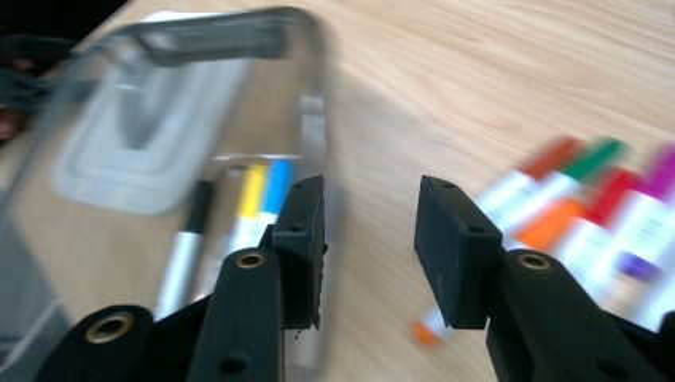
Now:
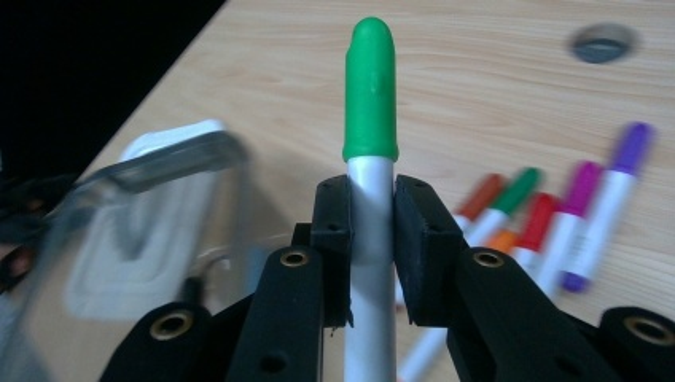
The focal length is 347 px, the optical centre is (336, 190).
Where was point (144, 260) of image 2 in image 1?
[149, 151]
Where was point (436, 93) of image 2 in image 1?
[516, 36]
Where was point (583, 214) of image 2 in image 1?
[663, 197]
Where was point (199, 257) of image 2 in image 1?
[216, 159]
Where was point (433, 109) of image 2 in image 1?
[509, 53]
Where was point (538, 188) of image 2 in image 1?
[616, 161]
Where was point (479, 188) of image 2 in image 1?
[547, 150]
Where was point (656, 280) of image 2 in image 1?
out of view
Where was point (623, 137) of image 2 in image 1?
out of view
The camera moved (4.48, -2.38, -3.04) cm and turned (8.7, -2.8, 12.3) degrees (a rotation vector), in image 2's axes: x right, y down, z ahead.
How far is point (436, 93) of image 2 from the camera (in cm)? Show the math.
Same point in image 1: (516, 36)
Lens distortion: small
Without the rotation = (516, 36) rotated by (-8.7, 2.8, -12.3) degrees = (496, 58)
Disparity in x = 496 - 436 = 60 px
Pixels from centre = 496 - 336 = 160 px
Depth = (focal length · move right - pixels from centre · move ahead) / disparity = (347 · 4.48 - 160 · (-3.04)) / 60 = (1554.56 - (-486.4)) / 60 = 2040.96 / 60 = 34.0 cm
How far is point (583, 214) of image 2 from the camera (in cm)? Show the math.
Same point in image 1: (663, 197)
Lens distortion: small
Without the rotation = (663, 197) rotated by (-8.7, 2.8, -12.3) degrees = (696, 176)
Disparity in x = 696 - 583 = 113 px
Pixels from centre = 696 - 336 = 360 px
Depth = (focal length · move right - pixels from centre · move ahead) / disparity = (347 · 4.48 - 360 · (-3.04)) / 113 = (1554.56 - (-1094.4)) / 113 = 2648.96 / 113 = 23.4 cm
